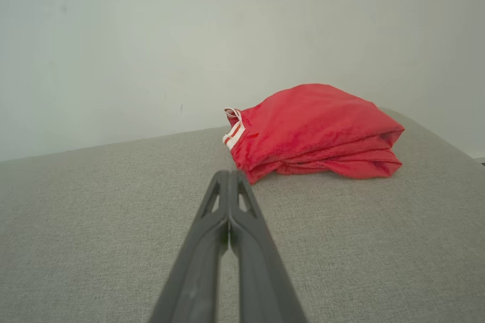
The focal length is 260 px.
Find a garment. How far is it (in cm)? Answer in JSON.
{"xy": [313, 132], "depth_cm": 30.6}
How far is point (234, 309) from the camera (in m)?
0.204
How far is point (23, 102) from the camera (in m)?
0.606
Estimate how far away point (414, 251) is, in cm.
23.3
